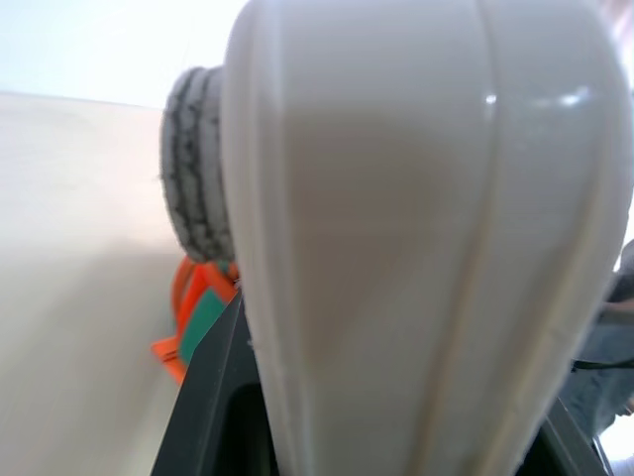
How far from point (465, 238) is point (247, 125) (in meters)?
0.036

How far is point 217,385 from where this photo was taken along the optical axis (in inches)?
2.42

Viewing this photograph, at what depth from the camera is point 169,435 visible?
56 millimetres

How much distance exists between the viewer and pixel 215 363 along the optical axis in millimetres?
65

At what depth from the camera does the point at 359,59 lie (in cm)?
5.5

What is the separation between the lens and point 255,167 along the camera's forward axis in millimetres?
56

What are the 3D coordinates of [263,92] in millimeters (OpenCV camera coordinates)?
(-8, -21, 55)

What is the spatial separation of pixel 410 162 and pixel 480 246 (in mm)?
17

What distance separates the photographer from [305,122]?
0.055m

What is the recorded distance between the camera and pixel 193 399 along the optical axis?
6.0 cm

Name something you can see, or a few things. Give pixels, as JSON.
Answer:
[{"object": "box", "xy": [426, 247]}]

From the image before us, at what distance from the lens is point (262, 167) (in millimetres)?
56

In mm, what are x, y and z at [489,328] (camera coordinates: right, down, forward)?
(27, 14, 61)

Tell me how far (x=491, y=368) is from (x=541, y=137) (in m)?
0.036
